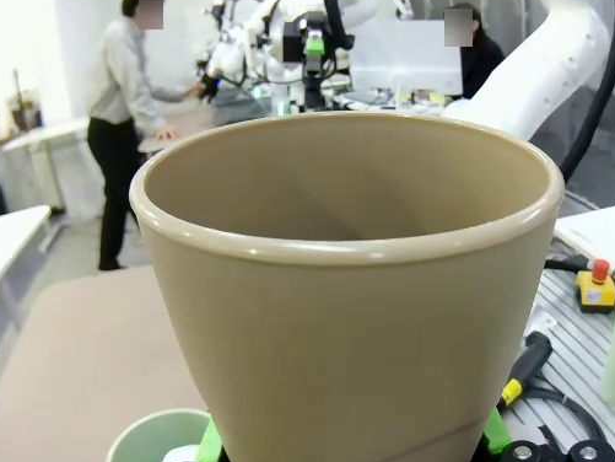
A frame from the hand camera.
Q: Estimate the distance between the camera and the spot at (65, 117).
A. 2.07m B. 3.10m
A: B.
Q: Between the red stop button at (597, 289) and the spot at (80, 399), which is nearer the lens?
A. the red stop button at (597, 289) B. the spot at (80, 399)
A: B.
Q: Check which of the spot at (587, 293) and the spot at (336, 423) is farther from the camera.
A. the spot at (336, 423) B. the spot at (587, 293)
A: B.
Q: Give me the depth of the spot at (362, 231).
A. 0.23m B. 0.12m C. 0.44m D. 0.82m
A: B.
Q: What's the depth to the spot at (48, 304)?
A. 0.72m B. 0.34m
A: A.
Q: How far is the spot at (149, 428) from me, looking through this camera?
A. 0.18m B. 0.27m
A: B.
